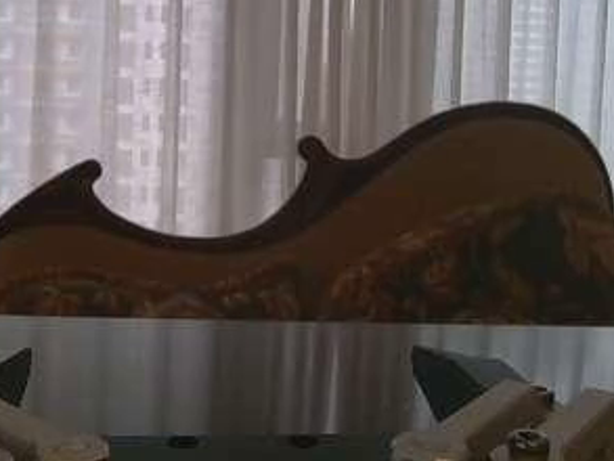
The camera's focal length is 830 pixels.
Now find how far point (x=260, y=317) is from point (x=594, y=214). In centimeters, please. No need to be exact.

Around 79 cm.

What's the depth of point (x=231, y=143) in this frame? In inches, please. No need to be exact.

Somewhere near 103 in.

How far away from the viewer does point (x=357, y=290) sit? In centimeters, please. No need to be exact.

Estimated at 187 cm.

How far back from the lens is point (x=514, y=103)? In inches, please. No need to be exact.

86 in, roughly.

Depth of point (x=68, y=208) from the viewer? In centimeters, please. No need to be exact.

It's 195 cm away.

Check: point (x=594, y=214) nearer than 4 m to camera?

yep

